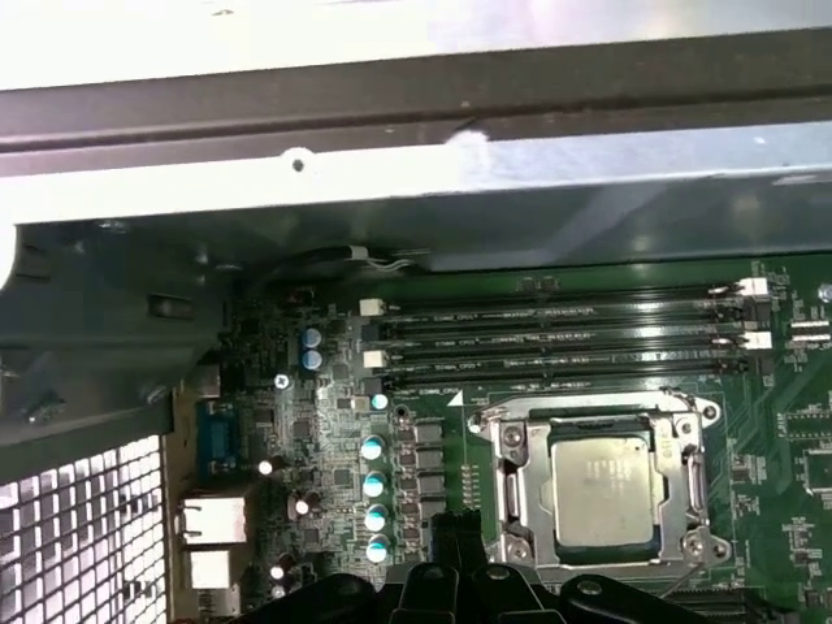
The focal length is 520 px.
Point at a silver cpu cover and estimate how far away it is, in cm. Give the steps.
Pixel: (602, 494)
Endpoints: (496, 492), (705, 482)
Size in pixels = sqrt((705 - 496)^2 + (492 - 482)^2) = 209 px
Actual size ≈ 8.3 cm
Distance = focal length * actual size / size in pixels = 520 * 8.3 / 209 = 20.7 cm
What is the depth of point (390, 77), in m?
0.069
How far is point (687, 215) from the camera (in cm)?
13.7
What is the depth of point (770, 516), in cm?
20.7
